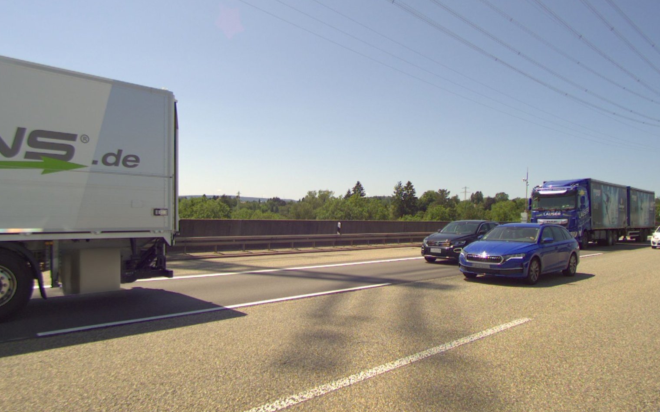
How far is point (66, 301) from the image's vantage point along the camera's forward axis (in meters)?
7.29

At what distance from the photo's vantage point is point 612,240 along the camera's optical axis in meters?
28.2

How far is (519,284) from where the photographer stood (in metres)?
10.4

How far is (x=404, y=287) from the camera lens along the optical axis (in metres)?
9.67

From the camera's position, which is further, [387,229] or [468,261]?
[387,229]

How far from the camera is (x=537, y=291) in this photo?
371 inches

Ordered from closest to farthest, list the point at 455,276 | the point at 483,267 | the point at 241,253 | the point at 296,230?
the point at 483,267
the point at 455,276
the point at 241,253
the point at 296,230

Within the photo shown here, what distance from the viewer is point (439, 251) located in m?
15.4

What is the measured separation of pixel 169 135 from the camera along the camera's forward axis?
750 cm

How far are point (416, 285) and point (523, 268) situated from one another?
2.59 meters

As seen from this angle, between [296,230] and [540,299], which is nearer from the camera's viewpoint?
[540,299]

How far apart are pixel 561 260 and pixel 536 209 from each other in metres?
15.5

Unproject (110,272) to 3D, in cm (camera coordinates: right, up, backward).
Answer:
(-396, -115, -750)

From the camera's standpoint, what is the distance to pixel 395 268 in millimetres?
13353

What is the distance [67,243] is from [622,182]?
1297 inches

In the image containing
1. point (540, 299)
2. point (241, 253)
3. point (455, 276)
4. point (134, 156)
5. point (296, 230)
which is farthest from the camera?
point (296, 230)

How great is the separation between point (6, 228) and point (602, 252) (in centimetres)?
2352

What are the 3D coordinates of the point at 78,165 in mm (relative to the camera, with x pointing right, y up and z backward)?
(-3887, 604, -6457)

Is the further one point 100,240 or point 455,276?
point 455,276

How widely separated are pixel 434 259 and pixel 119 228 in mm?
12012

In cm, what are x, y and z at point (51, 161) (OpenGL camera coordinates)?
(-415, 63, -619)

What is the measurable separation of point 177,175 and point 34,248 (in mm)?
2488

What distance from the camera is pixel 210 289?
29.5 feet
